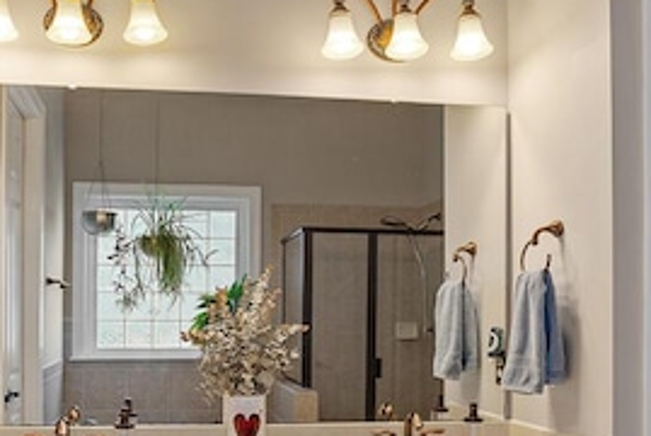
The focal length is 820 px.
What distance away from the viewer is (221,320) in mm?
2702

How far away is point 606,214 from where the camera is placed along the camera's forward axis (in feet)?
7.70

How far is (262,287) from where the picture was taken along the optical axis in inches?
110

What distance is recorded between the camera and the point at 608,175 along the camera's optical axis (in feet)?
7.71

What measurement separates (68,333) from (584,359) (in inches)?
64.8

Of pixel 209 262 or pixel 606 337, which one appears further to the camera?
pixel 209 262

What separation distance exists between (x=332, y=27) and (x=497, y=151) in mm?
719

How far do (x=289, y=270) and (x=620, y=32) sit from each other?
124cm

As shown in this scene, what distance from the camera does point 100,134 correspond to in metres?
2.81

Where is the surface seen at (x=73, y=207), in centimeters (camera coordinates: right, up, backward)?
(-86, 3, -279)

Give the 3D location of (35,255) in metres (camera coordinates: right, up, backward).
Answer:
(-0.99, -0.13, -2.74)

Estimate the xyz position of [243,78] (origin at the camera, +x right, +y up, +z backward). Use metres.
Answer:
(-0.29, 0.46, -2.88)

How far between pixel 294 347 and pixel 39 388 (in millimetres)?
868

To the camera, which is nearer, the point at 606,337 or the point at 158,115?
the point at 606,337

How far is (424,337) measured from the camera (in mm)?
2916

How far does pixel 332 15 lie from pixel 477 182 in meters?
0.77

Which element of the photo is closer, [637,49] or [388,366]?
[637,49]

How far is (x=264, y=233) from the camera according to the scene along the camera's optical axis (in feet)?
9.44

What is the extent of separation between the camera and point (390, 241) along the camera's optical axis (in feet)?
9.68

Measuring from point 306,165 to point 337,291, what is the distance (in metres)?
0.45

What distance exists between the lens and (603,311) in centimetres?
232
